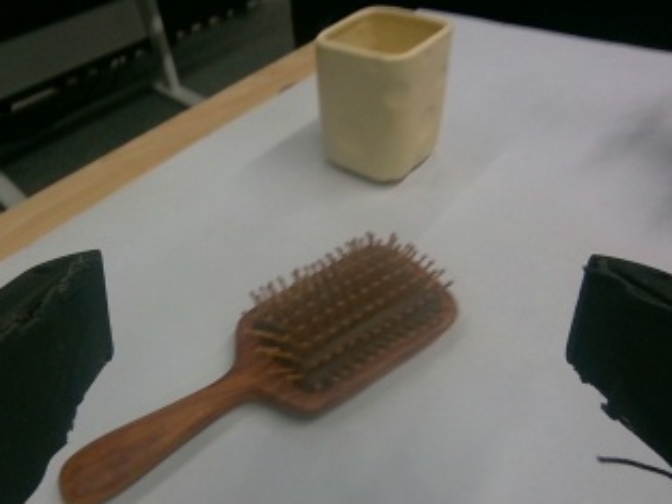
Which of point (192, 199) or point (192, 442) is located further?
point (192, 199)

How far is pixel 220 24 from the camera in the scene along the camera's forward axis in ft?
7.95

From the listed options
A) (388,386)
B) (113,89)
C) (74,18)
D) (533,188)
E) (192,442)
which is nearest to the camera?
(192,442)

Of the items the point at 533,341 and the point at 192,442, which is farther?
the point at 533,341

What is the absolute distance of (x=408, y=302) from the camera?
0.929 ft

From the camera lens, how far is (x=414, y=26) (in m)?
0.37

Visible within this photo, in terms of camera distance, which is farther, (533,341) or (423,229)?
(423,229)

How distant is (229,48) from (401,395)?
2269mm

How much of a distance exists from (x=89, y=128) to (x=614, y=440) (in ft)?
6.36

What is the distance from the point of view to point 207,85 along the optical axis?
195.1cm

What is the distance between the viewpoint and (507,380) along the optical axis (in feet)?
0.89

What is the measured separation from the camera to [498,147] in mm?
434

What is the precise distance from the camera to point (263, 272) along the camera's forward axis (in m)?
0.34

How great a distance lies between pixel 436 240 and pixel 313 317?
129 mm

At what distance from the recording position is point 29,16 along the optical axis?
1.44 m

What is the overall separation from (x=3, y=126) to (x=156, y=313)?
1967 mm

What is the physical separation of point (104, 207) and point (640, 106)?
509mm

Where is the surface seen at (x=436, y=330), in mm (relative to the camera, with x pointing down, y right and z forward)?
(46, 58, 278)

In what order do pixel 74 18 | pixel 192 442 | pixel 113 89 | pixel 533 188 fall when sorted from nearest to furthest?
pixel 192 442, pixel 533 188, pixel 74 18, pixel 113 89

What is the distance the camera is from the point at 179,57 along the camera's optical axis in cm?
216.3

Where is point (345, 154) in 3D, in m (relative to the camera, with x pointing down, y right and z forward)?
(-0.083, 0.007, 0.397)

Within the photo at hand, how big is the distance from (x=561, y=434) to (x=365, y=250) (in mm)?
148

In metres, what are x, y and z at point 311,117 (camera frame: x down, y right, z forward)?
(-0.140, -0.027, 0.486)
